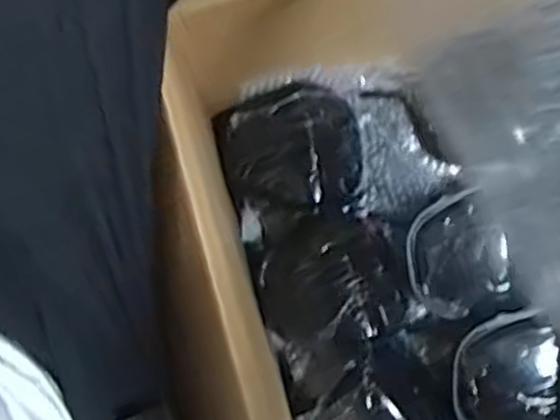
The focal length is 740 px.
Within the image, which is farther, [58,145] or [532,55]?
[532,55]

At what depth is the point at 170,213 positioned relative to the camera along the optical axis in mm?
522

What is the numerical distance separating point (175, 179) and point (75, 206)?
0.254 ft

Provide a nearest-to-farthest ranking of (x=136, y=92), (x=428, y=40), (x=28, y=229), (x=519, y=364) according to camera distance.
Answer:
(x=136, y=92) < (x=28, y=229) < (x=519, y=364) < (x=428, y=40)

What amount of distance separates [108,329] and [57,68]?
0.199 meters

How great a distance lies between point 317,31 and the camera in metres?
0.698

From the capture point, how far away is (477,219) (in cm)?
66.5

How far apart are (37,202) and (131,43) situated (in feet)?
0.469

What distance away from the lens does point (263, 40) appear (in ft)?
2.295

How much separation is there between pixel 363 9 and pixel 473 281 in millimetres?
270

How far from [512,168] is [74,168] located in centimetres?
42.3

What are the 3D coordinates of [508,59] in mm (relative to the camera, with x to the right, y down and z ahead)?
(215, -141, 681)

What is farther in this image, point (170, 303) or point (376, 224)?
point (376, 224)

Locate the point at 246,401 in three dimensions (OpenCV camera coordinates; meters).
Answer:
(-0.025, 0.143, 0.555)

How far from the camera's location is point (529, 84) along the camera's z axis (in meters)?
0.684

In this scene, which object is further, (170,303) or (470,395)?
(470,395)

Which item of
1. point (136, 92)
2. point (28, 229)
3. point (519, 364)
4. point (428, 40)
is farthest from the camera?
point (428, 40)

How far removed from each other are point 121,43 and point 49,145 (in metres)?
0.093

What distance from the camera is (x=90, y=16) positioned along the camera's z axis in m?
0.447

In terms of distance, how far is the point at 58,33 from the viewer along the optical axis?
457 mm

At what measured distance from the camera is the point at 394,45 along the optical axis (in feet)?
2.302

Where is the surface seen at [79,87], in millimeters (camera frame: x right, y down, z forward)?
(-129, -79, 481)

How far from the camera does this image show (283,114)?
2.223 feet
